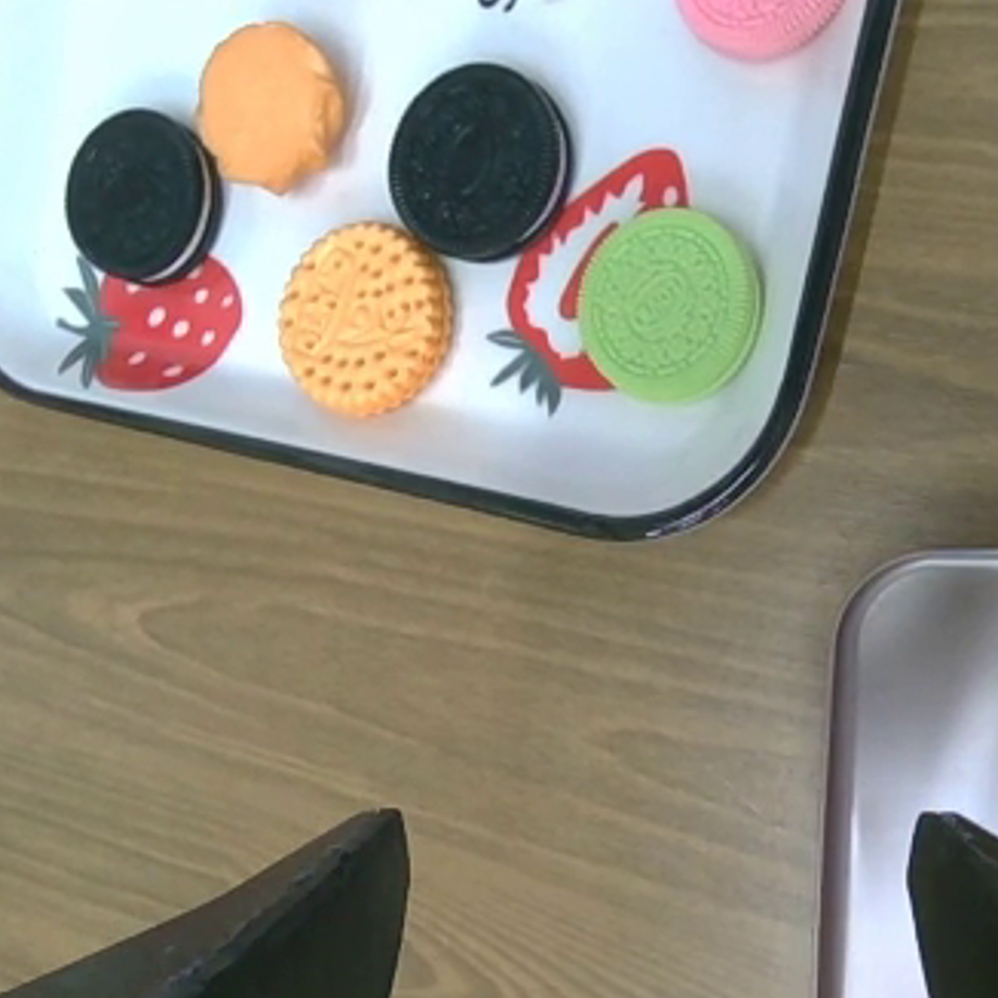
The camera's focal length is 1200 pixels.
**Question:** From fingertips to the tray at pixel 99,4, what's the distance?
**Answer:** It's 32.1 cm.

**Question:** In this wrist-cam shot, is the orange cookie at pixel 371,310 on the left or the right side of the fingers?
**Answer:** It's left for the orange cookie at pixel 371,310.

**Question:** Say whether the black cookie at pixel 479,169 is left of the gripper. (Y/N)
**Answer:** Y

